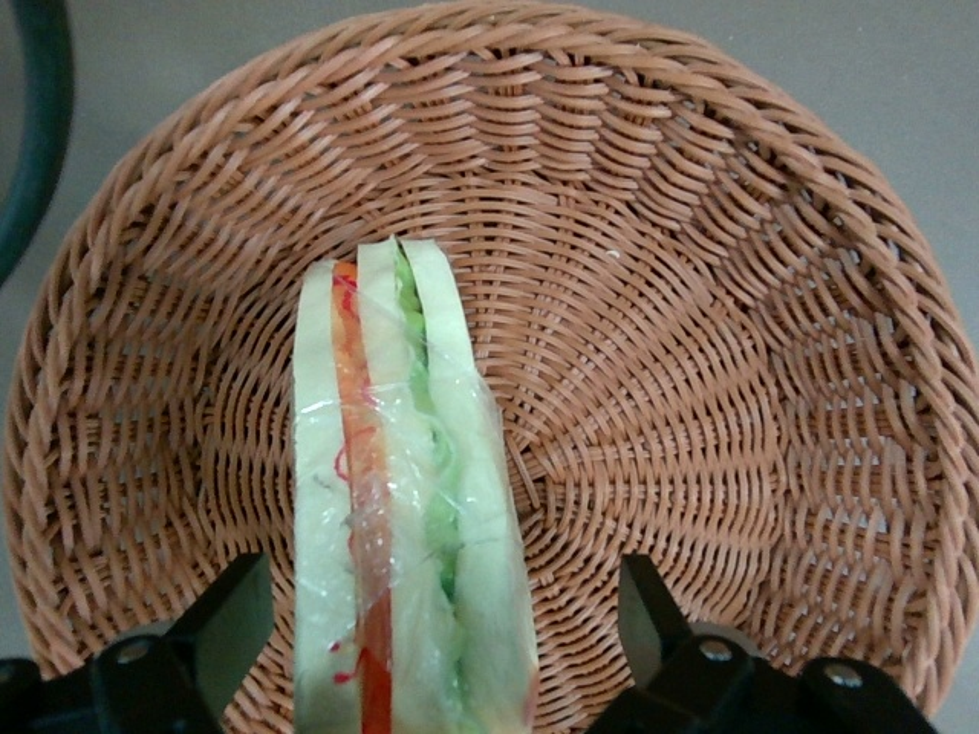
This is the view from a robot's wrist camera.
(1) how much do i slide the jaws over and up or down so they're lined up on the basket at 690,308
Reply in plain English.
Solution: Before approaching the basket at 690,308, the arm must first move 8.1 cm to the right and 6.8 cm up.
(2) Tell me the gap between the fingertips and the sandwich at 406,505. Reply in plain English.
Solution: Distance from the claw tips to the sandwich at 406,505 is estimated at 4.2 cm.
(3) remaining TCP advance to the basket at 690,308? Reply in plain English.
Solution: For the fingertips to be even with the basket at 690,308, the arm must advance 5.3 cm.
